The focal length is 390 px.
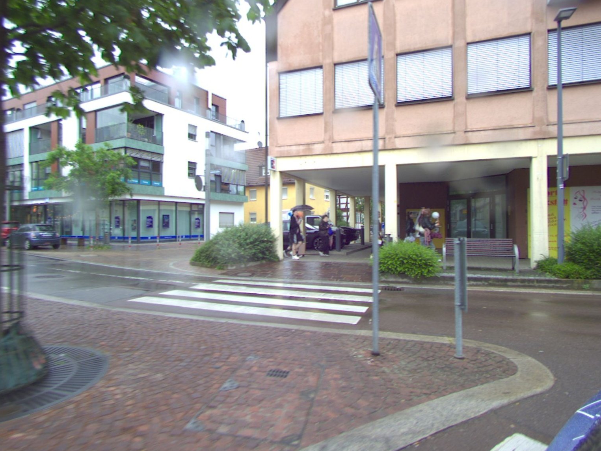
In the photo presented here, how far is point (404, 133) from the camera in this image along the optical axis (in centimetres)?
1227

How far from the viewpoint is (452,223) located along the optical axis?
1728 centimetres

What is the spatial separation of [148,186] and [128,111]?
2405cm

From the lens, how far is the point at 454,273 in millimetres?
10022

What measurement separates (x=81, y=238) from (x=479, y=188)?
2788 cm

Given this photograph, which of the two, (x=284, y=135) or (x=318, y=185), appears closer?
(x=284, y=135)

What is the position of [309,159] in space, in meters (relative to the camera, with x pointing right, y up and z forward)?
(0.29, 2.17, 13.28)

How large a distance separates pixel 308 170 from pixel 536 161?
270 inches

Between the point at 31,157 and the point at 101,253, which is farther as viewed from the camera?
the point at 31,157

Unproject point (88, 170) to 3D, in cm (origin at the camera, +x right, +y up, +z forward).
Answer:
(-1352, 337, 2404)

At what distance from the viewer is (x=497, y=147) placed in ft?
37.8

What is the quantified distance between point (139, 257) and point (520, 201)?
50.0 ft

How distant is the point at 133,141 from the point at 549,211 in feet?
77.3

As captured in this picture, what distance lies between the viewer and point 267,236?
1307 cm

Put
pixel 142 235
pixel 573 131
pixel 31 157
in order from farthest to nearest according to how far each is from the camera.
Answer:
pixel 31 157 → pixel 142 235 → pixel 573 131

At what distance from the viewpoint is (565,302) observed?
9.53 meters

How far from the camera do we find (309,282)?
9.94 m

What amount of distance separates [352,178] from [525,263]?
7287 mm

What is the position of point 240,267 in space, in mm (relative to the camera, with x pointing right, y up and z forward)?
(-1894, -1262, 12271)

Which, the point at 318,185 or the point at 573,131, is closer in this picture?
the point at 573,131

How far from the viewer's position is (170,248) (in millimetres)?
24202

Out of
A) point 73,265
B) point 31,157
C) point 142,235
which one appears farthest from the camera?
point 31,157

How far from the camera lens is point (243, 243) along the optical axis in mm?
12458
